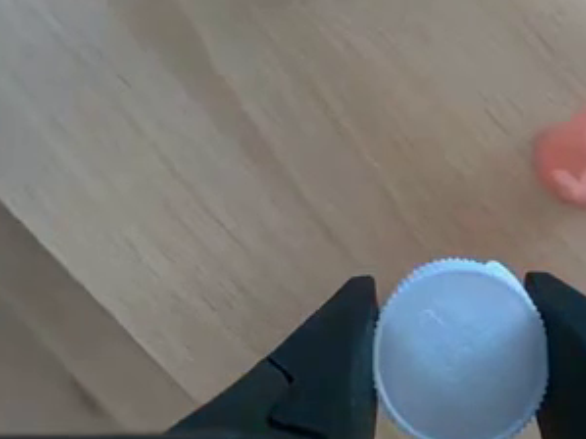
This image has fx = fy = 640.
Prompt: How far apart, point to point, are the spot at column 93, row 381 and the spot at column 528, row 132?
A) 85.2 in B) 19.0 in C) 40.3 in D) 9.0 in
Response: D

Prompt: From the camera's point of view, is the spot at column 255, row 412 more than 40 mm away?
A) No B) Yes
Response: B

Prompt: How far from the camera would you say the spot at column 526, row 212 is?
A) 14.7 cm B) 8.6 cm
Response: A

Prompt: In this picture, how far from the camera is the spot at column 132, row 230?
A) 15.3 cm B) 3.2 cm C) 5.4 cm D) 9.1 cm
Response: A

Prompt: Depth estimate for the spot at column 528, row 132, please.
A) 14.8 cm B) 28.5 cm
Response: A

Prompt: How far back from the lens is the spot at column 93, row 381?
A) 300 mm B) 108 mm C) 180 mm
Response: A

